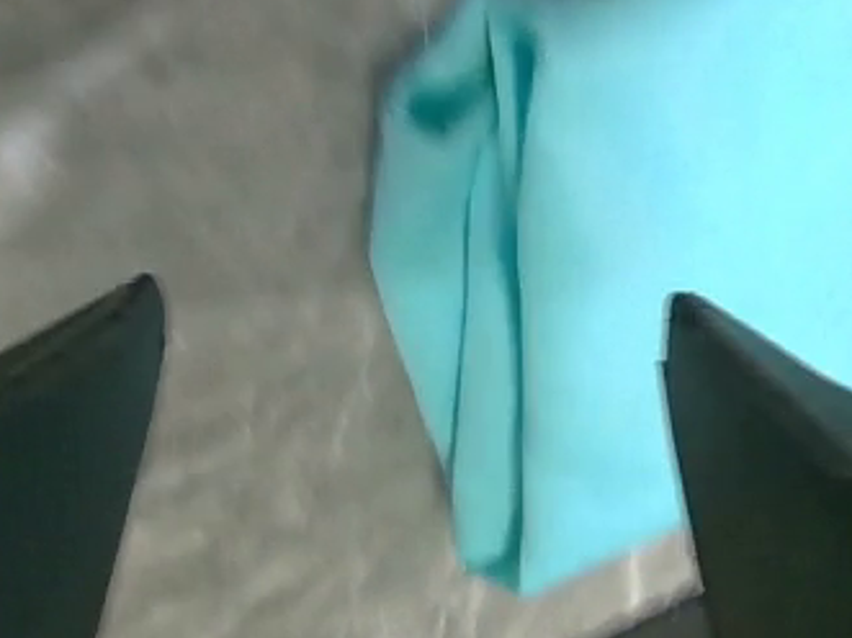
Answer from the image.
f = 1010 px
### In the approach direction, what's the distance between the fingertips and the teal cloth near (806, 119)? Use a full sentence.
Projected onto the approach axis, the distance from the fingertips to the teal cloth comes to 10.9 centimeters.

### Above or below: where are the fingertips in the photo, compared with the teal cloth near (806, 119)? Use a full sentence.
The fingertips appear below the teal cloth near (806, 119) in the photo.

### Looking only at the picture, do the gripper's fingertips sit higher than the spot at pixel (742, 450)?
Yes.

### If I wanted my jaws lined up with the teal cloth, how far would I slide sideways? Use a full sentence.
The side-to-side move that centers the gripper on the teal cloth is 10.1 centimeters right.

